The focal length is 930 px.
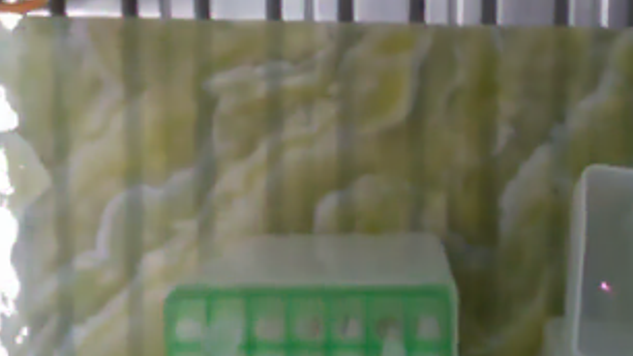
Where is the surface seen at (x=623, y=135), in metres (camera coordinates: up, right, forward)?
(0.023, 0.170, 0.503)

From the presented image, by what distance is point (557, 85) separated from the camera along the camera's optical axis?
0.50 m

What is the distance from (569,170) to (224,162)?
0.635ft

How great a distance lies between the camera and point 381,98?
51.7 centimetres

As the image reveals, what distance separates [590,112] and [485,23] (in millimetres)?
76

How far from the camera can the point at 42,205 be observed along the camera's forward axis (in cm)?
54.9

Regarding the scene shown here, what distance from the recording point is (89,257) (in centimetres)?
55.0

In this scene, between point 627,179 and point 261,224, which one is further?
point 261,224

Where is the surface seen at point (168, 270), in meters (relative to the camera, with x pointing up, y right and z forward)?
(-0.052, -0.083, 0.545)

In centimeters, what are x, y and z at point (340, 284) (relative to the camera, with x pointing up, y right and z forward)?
(-4.5, 1.0, 39.5)

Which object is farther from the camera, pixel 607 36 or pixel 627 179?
pixel 607 36

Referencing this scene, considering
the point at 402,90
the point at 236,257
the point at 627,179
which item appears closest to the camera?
the point at 627,179

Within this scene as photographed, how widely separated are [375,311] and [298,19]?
195 millimetres

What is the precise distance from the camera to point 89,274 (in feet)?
1.81

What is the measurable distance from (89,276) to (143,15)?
0.495 feet

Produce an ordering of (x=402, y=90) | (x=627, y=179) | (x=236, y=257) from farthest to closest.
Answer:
(x=402, y=90) > (x=236, y=257) > (x=627, y=179)

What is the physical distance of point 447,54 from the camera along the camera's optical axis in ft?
1.67

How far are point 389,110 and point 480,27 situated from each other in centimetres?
6.8

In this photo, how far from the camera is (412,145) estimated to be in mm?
518

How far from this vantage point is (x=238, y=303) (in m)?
0.40

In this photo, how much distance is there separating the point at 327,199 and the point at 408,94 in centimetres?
7.5

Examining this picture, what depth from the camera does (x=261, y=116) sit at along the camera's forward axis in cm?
52.6

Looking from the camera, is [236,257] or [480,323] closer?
[236,257]
